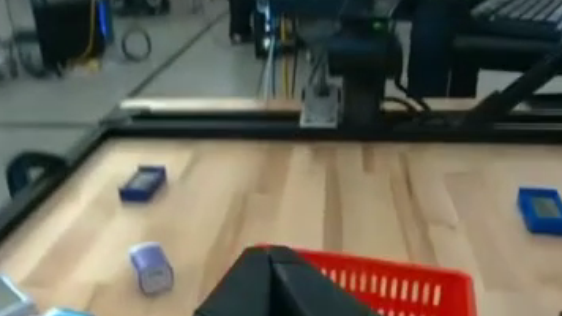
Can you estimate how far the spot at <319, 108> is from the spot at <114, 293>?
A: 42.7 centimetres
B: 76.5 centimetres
A
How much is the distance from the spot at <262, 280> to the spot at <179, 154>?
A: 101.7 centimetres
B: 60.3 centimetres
B
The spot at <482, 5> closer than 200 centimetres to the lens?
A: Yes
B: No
A
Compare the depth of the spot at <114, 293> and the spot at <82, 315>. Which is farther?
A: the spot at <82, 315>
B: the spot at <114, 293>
B
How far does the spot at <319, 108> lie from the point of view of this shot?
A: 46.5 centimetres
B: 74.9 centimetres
B
